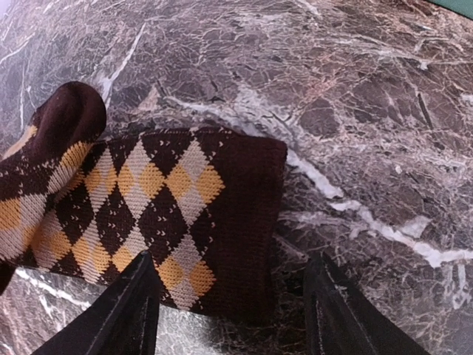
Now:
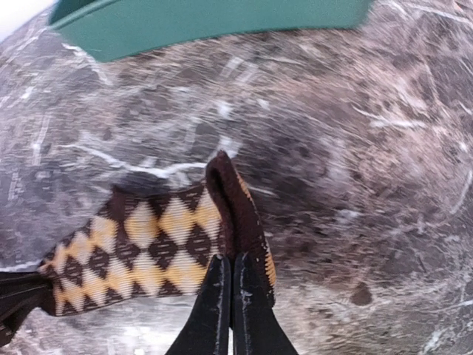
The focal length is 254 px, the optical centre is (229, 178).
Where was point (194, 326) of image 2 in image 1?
on the gripper
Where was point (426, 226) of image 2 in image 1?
out of view
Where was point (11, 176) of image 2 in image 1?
hidden
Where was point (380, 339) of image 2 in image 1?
out of view
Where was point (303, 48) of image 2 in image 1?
out of view
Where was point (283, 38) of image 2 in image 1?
out of view
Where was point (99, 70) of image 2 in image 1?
out of view
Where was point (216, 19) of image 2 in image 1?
out of view
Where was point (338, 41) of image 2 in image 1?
out of view
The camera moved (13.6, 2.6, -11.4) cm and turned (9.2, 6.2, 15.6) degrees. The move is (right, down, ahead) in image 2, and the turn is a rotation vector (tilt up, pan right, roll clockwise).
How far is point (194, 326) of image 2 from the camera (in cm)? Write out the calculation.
In image 1: it moves with the camera, so can't triangulate
Depth ≈ 4.7 cm
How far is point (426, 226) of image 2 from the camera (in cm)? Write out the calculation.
In image 1: out of view, so can't triangulate
Depth ≈ 13.8 cm
